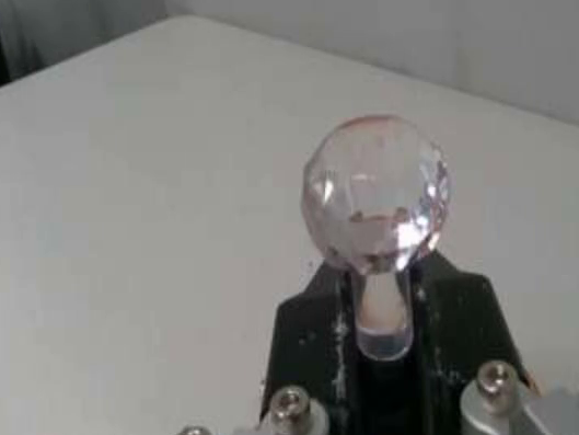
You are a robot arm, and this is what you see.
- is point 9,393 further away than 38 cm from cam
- No
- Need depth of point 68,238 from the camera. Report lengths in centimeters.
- About 27.6 cm
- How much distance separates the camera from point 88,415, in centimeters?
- About 19.5 cm
